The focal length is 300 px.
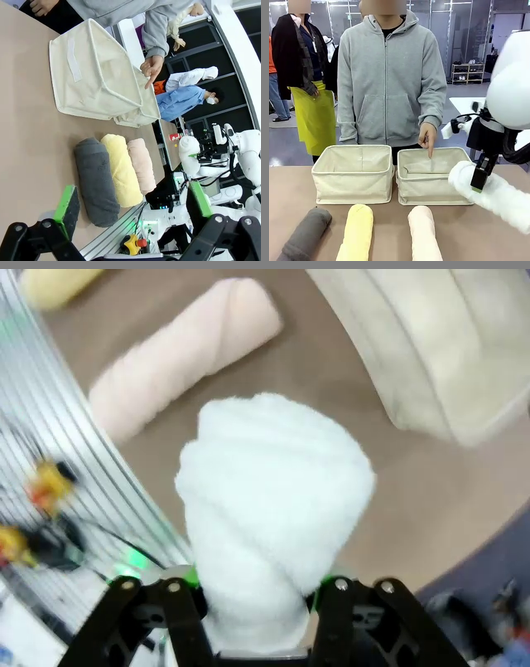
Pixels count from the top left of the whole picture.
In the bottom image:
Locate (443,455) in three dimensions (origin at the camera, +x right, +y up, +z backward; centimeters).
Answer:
(25.2, 2.5, -37.8)

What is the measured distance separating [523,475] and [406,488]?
0.283 m

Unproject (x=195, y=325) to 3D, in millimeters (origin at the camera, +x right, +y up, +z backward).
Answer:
(-63, 133, -243)

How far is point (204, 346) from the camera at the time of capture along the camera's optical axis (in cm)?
25.2

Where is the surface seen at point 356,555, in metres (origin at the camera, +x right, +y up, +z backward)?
(0.132, -0.120, -0.414)

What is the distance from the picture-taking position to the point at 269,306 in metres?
0.253

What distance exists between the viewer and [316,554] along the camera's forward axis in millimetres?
105

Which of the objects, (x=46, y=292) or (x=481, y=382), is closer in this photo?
(x=46, y=292)

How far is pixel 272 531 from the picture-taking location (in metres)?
0.099

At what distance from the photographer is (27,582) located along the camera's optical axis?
0.521 m

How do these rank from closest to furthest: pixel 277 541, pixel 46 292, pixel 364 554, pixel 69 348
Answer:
pixel 277 541, pixel 46 292, pixel 69 348, pixel 364 554

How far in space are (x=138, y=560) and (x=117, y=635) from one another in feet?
1.657

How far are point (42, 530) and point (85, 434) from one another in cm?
23.3

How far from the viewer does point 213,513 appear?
0.344 feet

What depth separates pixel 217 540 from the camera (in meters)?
0.104

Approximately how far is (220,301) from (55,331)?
232 millimetres

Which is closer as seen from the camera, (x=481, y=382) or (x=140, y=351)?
(x=140, y=351)

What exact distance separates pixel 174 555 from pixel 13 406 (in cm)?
44.0

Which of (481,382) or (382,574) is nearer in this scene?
(481,382)

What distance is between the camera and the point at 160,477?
0.355 meters

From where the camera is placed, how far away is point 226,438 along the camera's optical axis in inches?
4.45

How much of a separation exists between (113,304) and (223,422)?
298mm

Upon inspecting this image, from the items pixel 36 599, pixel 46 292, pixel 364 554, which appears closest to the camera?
pixel 46 292
